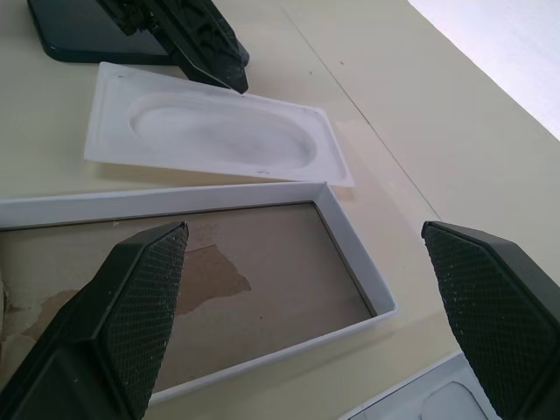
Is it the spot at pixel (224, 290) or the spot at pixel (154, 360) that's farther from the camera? the spot at pixel (224, 290)
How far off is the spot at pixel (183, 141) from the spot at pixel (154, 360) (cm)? 17.4 centimetres
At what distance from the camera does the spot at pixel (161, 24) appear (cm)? 21.1 centimetres
